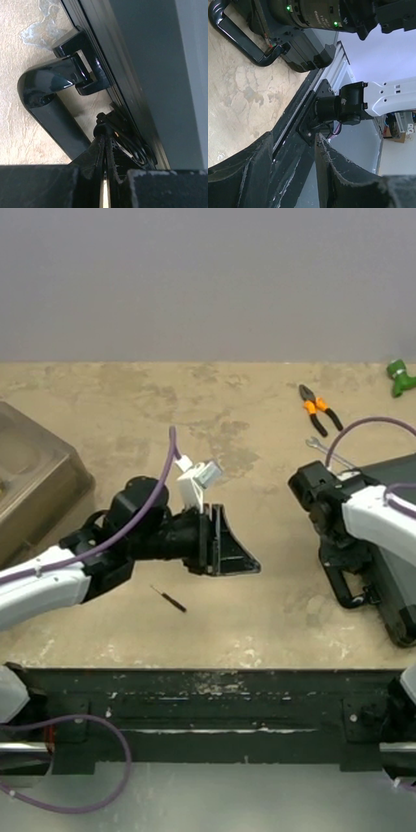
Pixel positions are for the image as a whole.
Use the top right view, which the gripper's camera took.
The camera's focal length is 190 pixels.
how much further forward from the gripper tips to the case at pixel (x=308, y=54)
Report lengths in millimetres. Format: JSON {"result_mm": 247}
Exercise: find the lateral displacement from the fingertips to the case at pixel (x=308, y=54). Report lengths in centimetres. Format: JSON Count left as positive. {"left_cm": -1.7}
